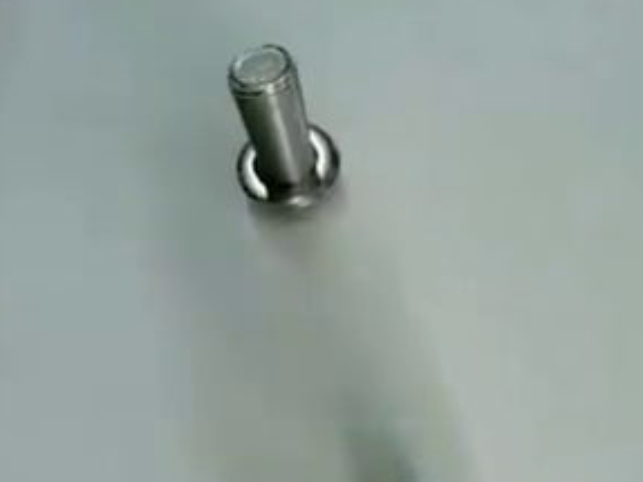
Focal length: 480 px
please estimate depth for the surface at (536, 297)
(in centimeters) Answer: 15.6 centimeters
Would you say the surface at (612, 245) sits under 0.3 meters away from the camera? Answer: yep
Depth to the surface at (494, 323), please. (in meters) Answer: 0.154 meters
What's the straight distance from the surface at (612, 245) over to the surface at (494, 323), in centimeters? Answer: 6.1 centimeters
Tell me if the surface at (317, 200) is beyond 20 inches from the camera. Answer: nope
